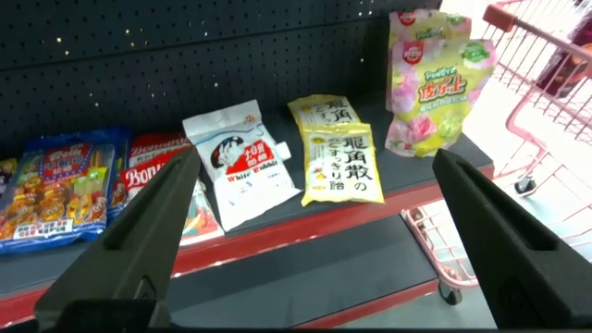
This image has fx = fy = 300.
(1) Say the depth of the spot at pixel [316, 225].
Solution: The camera is 49.3 centimetres from the spot at pixel [316, 225].
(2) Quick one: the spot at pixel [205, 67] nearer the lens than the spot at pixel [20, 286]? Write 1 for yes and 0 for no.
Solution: 0
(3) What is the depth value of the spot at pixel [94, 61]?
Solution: The camera is 49.7 centimetres from the spot at pixel [94, 61].
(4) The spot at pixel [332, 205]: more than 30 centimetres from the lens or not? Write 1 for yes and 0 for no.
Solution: 1
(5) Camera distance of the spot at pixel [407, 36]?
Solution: 58.6 centimetres.
